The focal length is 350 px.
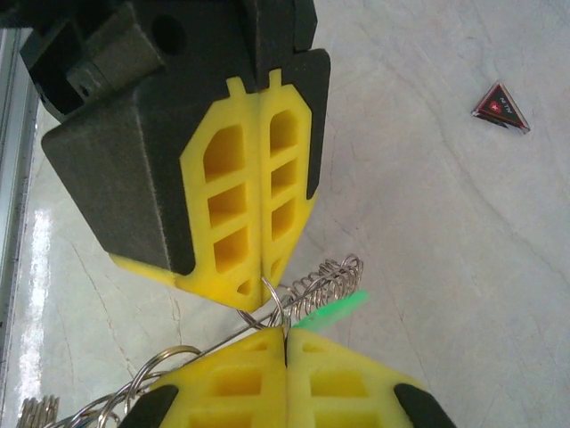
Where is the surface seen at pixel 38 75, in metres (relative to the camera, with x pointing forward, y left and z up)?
(0.084, 0.059, 0.034)

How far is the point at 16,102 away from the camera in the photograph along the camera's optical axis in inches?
9.83

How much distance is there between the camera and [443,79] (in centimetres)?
37.9

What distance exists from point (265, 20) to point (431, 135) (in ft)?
1.051

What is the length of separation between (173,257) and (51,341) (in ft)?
0.616

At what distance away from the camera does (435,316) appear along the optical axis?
0.271 meters

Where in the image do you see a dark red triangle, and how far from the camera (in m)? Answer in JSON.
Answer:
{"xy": [500, 107], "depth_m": 0.376}

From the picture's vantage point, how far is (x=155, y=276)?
0.075m

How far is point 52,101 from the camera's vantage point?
8.7 cm

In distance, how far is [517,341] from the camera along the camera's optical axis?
0.281 meters

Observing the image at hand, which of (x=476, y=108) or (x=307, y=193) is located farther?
(x=476, y=108)

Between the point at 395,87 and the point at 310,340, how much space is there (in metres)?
0.335

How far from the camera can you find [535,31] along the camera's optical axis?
1.531 feet

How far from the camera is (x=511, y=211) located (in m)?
0.333

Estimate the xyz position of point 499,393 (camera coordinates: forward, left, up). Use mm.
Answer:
(261, -164, -134)

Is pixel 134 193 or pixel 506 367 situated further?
pixel 506 367

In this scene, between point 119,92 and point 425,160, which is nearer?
point 119,92

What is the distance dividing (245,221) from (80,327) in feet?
0.600
